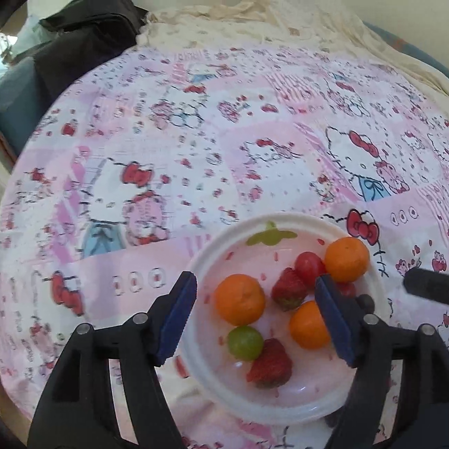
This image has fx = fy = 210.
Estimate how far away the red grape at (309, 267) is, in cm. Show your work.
Real span ≈ 2.7 cm
Opposite edges: (300, 278), (320, 257)
Apparent span = √((320 − 300)² + (278 − 257)²) = 29 px
Depth = focal length × real span ÷ apparent span = 210 × 2.7 ÷ 29 = 19.6 cm
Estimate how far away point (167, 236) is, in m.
0.182
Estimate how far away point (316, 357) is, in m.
0.167
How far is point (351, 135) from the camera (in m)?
0.295
